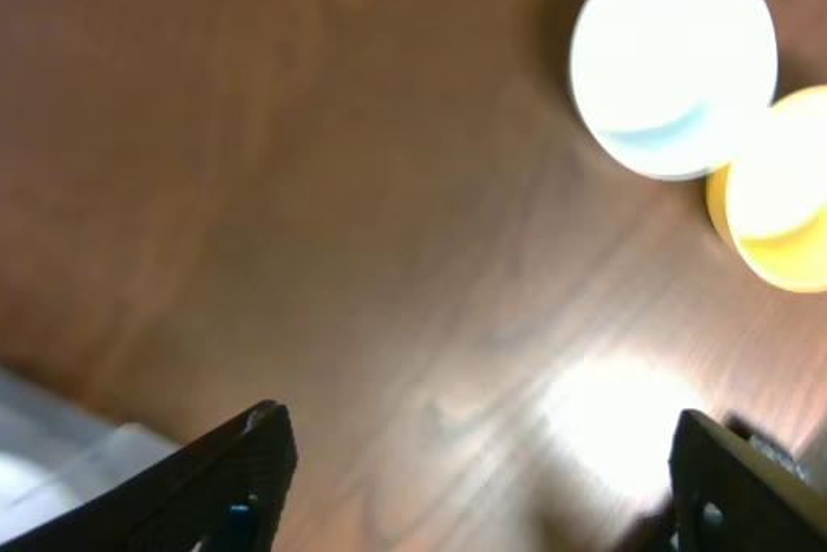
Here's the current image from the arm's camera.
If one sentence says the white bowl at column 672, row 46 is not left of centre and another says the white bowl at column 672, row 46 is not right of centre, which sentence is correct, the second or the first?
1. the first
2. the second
1. the first
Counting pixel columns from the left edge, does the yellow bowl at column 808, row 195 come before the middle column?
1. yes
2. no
2. no
